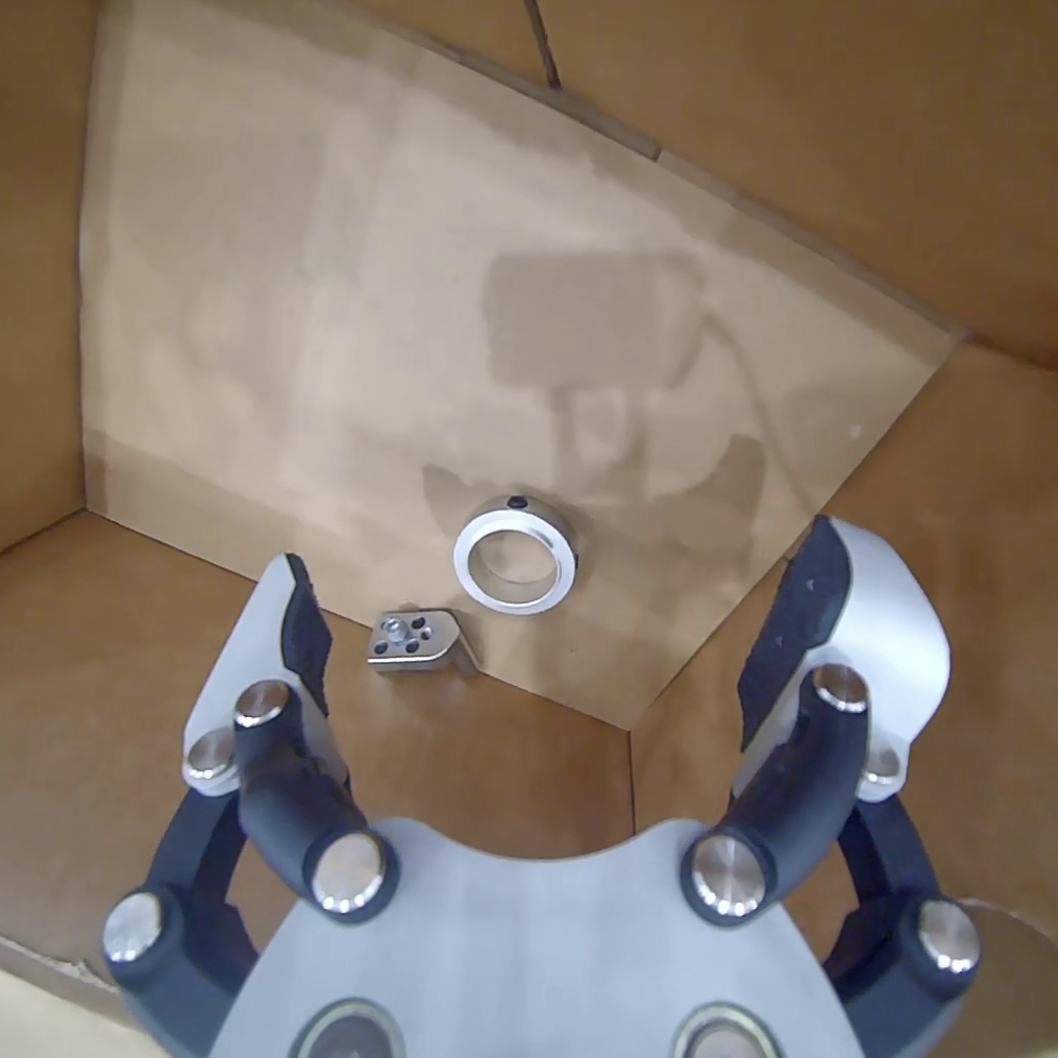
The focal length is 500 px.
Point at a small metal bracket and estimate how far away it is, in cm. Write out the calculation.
Position in the image: (410, 640)
Opposite edges: (371, 638), (468, 643)
Apparent size = sqrt((468 - 371)^2 + (643 - 638)^2) = 97 px
Actual size ≈ 4.4 cm
Distance = focal length * actual size / apparent size = 500 * 4.4 / 97 = 22.7 cm
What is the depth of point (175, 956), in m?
0.060
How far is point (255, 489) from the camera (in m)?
0.212
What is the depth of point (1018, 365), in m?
0.130
